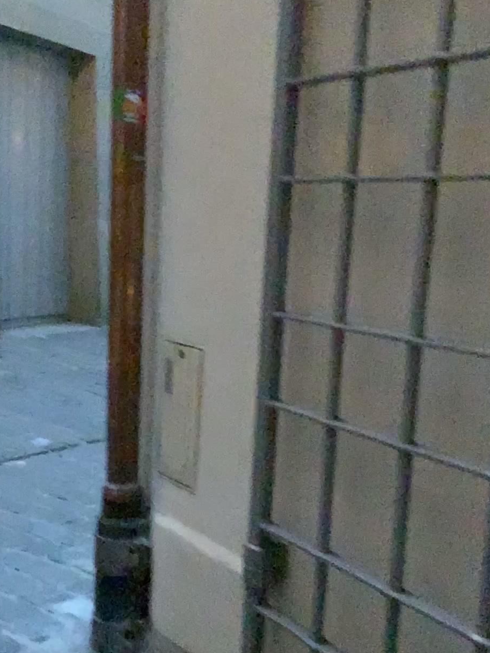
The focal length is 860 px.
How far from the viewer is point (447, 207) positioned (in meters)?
1.20

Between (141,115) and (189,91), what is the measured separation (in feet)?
0.35

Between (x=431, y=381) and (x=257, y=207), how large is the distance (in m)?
0.50

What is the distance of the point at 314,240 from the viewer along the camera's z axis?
54.7 inches

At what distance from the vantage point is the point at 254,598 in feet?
5.23

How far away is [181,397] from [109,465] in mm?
222

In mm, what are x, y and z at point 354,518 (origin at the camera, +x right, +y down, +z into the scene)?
(176, 308, 1375)

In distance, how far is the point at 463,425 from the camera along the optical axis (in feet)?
3.90

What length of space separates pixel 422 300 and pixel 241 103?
569 millimetres

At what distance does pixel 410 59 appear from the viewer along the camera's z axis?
4.09ft

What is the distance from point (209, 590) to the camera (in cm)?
168

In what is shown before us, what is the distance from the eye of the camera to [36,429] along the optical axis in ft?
13.2

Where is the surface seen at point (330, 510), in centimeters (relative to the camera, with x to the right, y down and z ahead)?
(14, 30, 142)

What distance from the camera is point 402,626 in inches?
51.3

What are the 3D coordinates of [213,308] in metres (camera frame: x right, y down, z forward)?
(-0.06, -0.03, 1.67)

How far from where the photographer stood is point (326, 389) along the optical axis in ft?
4.54
